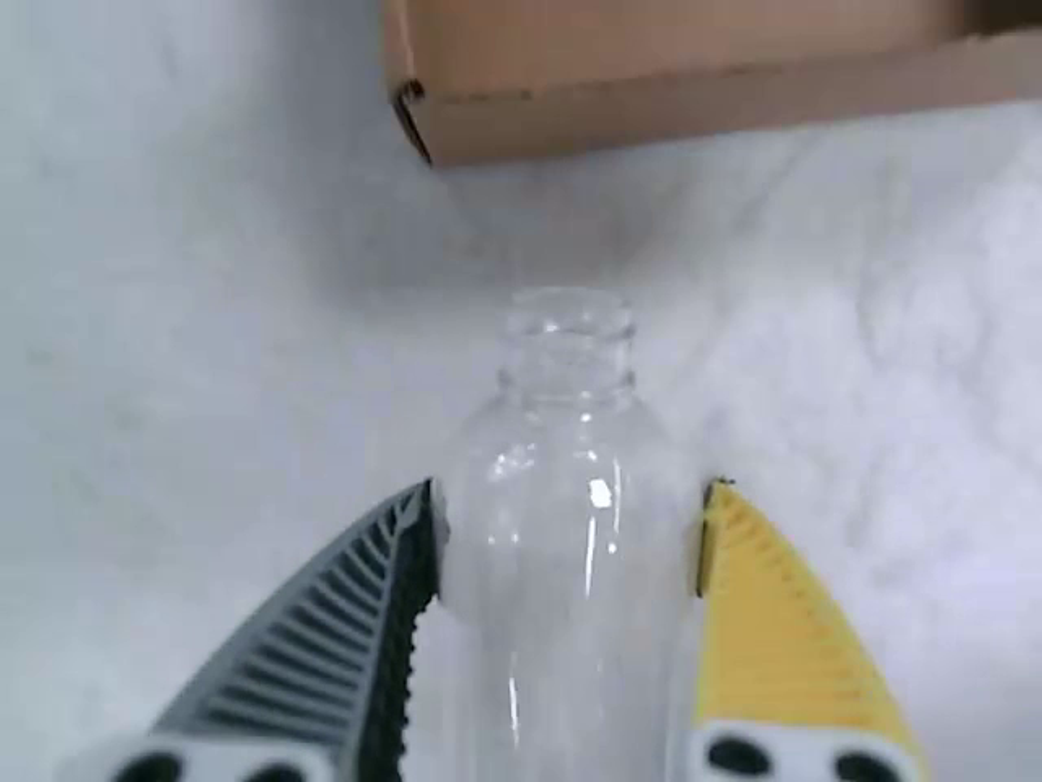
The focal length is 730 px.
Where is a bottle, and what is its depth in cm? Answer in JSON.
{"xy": [570, 606], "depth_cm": 11.8}
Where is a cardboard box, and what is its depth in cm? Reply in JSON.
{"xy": [971, 49], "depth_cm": 13.6}
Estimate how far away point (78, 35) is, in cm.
17.6
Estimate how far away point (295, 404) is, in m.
0.18
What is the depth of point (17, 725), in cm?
18.4
